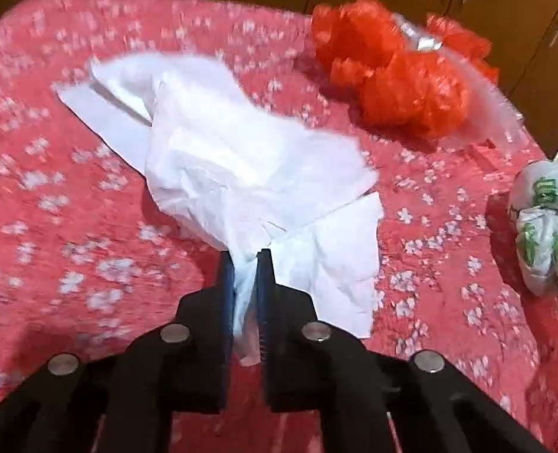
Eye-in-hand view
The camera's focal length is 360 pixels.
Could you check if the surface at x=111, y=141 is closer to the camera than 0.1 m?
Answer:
no
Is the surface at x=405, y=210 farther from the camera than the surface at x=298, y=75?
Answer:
no
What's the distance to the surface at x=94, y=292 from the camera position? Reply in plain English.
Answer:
Its depth is about 0.13 m.
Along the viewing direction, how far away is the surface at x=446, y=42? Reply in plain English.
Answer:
Depth: 0.25 m.
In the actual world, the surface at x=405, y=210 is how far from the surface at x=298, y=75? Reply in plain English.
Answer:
roughly 0.13 m
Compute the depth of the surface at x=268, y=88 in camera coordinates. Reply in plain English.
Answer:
Approximately 0.23 m.
